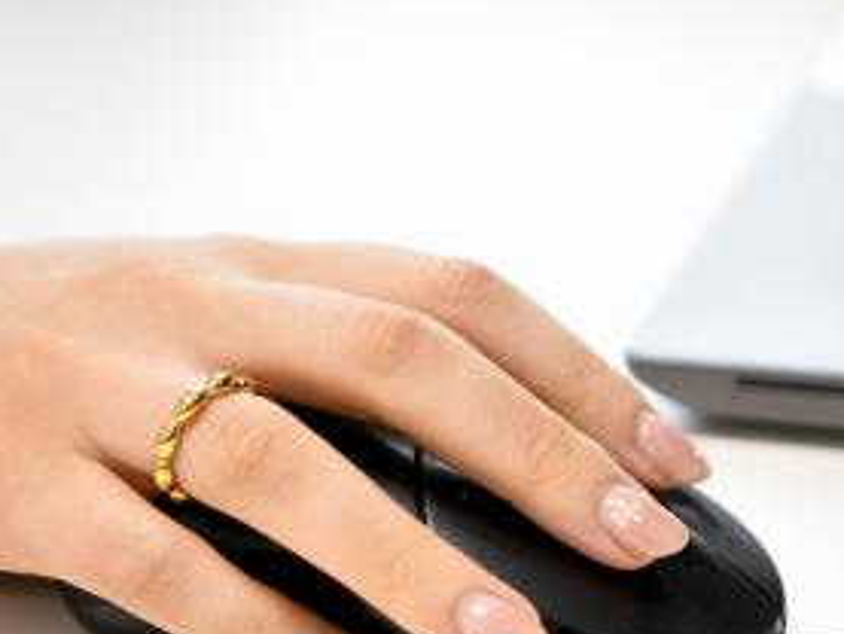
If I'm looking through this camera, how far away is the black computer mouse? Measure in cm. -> The depth of the black computer mouse is 67.7 cm.
